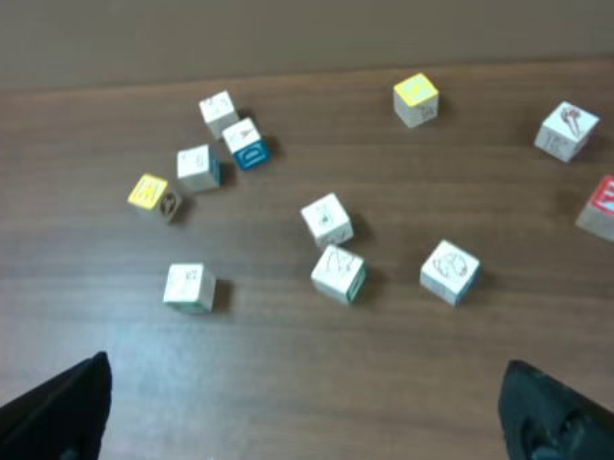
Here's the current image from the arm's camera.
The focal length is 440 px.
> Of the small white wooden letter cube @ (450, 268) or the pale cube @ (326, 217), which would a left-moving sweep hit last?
The pale cube
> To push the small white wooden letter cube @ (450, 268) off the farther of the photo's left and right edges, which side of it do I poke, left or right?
Right
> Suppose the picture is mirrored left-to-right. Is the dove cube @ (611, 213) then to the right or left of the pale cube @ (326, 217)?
Left
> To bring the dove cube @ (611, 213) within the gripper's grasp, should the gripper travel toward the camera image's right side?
Yes
